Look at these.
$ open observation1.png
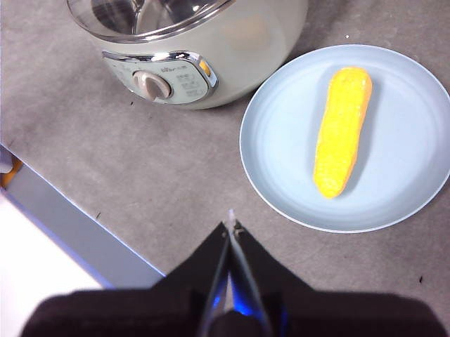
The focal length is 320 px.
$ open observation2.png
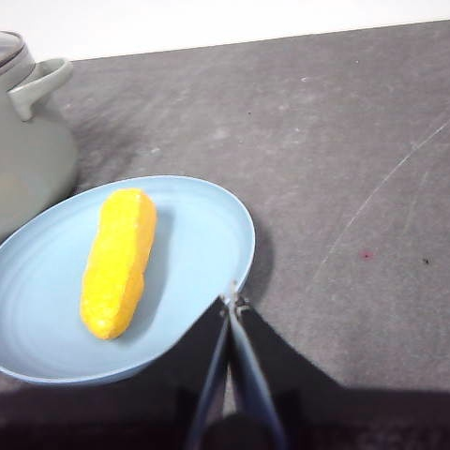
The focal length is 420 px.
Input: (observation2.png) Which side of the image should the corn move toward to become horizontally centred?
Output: right
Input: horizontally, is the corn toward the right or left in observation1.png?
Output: right
